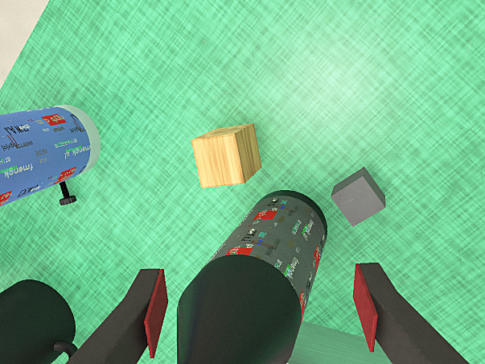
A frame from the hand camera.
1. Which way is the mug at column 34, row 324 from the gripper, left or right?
Easy: left.
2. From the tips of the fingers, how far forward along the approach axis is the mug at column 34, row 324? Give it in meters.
Close to 0.180 m.
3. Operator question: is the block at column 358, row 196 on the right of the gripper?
yep
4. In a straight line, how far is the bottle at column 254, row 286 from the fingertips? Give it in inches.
About 2.0 in.
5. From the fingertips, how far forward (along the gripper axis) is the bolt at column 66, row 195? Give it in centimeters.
22.5 cm in the pointing direction.
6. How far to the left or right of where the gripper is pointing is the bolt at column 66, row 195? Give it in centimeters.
About 17.5 cm left, I think.
